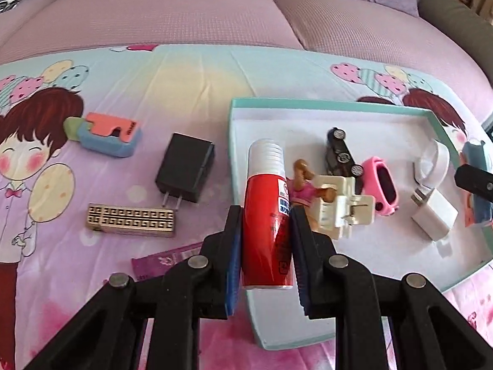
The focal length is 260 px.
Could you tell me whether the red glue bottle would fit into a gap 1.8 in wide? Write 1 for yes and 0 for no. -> 1
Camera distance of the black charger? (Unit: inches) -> Around 8.7 in
